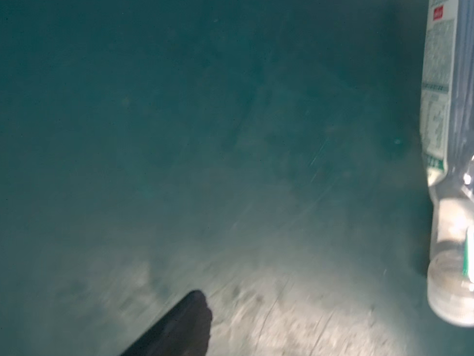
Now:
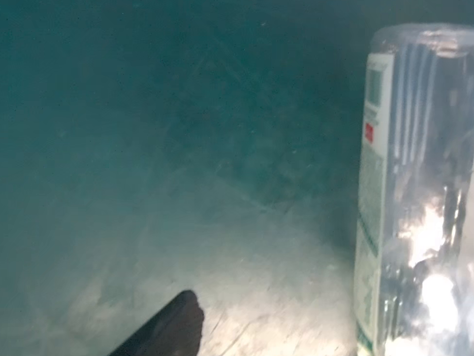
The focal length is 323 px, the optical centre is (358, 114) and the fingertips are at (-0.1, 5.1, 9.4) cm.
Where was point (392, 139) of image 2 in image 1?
[460, 6]
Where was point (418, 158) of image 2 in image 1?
out of view
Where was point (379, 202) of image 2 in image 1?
[449, 53]
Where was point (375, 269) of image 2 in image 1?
[446, 103]
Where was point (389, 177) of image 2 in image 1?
[458, 35]
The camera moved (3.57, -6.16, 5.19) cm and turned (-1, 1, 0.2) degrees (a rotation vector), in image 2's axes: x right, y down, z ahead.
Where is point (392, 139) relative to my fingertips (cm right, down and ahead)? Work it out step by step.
In image 1: (460, 6)
Lens distortion: small, but non-square pixels can throw off triangulation
Depth ≈ 11.0 cm
Right of the camera = (x − centre x) × depth / focal length = (392 − 358) × 11.0 / 323 = 1.2 cm
Down from the camera = (y − centre y) × depth / focal length = (139 − 114) × 11.0 / 323 = 0.9 cm
Offset = (right, down, depth) − fingertips = (1.2, 0.9, 11.0) − (-0.1, 5.1, 9.4) = (1.3, -4.2, 1.6) cm
Between the fingers? no
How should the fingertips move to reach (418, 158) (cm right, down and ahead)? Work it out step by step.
In image 1: out of view, so can't triangulate
Depth ≈ 11.1 cm
Right of the camera = (x − centre x) × depth / focal length = (418 − 358) × 11.1 / 323 = 2.1 cm
Down from the camera = (y − centre y) × depth / focal length = (158 − 114) × 11.1 / 323 = 1.5 cm
Offset = (right, down, depth) − fingertips = (2.1, 1.5, 11.1) − (-0.1, 5.1, 9.4) = (2.2, -3.6, 1.7) cm
Between the fingers? no
